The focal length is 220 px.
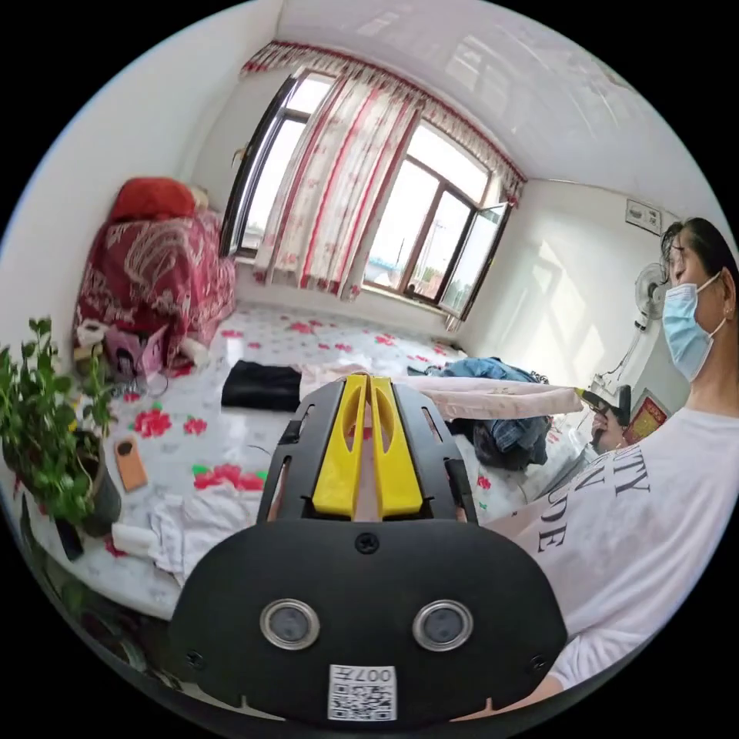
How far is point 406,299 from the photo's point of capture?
246.6cm

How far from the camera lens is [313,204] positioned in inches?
58.02

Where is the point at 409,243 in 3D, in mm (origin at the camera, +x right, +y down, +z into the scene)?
(458, -1607, 2327)

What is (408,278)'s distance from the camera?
8.270 ft

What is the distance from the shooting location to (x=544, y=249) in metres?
1.864

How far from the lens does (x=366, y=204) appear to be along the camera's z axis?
166.8cm

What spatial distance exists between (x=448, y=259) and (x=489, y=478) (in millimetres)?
2771

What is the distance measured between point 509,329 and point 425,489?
114.44 inches

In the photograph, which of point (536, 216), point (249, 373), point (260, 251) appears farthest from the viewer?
point (536, 216)

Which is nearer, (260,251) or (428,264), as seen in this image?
(260,251)

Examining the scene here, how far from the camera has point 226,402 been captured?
2.341ft

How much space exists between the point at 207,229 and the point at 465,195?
294.5cm

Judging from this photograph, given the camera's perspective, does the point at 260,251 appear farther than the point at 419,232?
No

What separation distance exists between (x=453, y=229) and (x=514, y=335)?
1.612 meters

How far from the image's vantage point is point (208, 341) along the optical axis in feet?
3.321

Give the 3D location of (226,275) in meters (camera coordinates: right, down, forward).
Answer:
(-1.051, -0.725, 1.265)

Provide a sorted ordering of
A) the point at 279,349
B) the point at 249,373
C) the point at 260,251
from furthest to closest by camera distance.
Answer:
the point at 260,251, the point at 279,349, the point at 249,373

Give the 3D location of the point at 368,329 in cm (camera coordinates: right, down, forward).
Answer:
(-3.3, -49.6, 225.6)

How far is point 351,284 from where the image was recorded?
1.969 m

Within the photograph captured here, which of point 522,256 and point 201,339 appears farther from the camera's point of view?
point 522,256

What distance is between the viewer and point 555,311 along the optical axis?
1.818 meters

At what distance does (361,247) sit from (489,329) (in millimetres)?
1932

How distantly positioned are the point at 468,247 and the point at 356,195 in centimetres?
168.9
